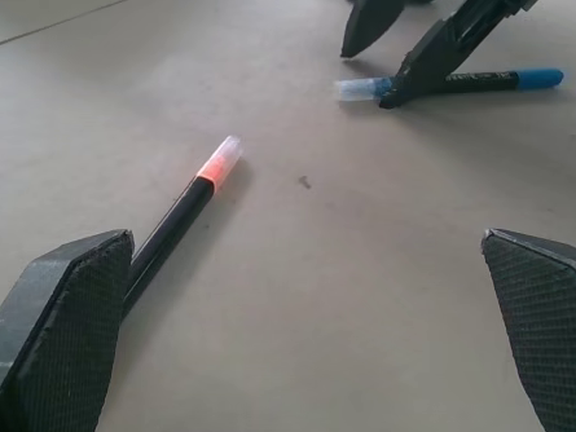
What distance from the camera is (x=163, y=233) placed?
0.189 meters

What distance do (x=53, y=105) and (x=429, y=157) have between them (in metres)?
0.182

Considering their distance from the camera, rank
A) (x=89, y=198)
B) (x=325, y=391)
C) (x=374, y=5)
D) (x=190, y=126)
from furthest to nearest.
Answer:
(x=374, y=5), (x=190, y=126), (x=89, y=198), (x=325, y=391)

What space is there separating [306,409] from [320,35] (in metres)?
0.233

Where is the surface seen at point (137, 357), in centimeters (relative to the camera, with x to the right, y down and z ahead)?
(-4.8, 4.5, 15.9)

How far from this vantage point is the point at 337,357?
0.545 feet

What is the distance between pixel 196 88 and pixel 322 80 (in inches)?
2.72

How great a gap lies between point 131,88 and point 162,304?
133 millimetres

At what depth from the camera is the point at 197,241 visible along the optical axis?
196 mm

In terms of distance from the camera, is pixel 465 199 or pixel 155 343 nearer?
pixel 155 343

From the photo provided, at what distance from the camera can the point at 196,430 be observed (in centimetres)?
14.4

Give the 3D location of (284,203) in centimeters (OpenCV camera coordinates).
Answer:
(-0.2, -0.5, 21.4)

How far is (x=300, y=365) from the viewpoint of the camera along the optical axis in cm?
16.3

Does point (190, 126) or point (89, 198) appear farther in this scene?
point (190, 126)

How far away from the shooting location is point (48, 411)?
62mm

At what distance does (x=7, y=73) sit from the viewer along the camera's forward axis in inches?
10.08

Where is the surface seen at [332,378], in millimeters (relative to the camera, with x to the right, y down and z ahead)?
(14, 51, 161)

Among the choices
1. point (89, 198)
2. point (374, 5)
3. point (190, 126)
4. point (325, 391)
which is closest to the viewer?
point (325, 391)

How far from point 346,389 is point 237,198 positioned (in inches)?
3.59

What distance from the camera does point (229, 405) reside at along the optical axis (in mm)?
151

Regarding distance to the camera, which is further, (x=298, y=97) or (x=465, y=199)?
(x=298, y=97)

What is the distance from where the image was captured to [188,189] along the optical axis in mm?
205

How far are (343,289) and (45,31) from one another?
9.17 inches
